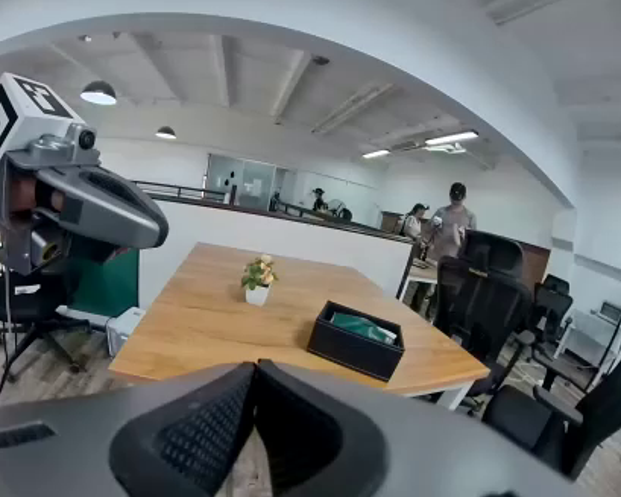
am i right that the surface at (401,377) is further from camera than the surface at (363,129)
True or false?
false
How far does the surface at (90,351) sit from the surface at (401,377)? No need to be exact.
~6 ft
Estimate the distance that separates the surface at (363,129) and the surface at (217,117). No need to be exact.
~13 ft
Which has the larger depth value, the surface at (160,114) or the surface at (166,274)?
the surface at (160,114)
